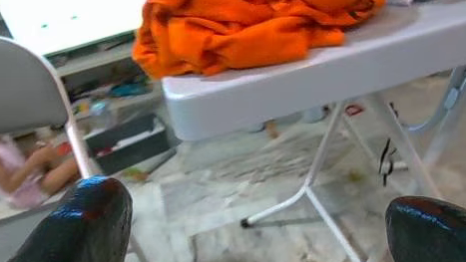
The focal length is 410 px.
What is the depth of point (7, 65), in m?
0.763
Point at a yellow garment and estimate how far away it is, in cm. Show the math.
Position in the image: (233, 4)
Edge pixels: (144, 8), (378, 8)
Apparent size = 378 - 144 = 234 px
True size: about 21.0 cm
Depth = focal length * true size / apparent size = 410 * 21.0 / 234 = 36.8 cm
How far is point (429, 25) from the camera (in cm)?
35.9
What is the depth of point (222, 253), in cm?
121.8
